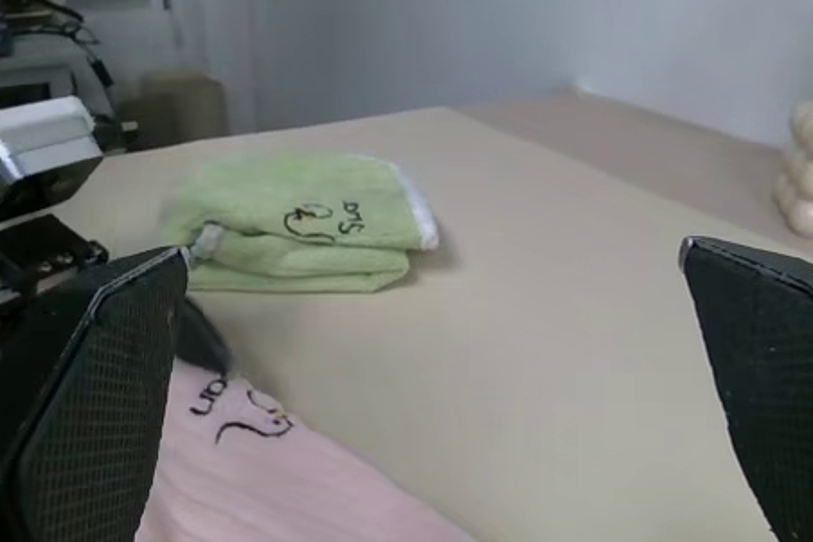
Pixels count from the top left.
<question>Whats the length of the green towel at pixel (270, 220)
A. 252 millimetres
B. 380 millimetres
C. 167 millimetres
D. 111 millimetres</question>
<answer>C.</answer>
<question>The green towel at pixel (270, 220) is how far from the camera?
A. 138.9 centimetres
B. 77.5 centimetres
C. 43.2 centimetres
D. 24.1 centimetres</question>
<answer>C.</answer>
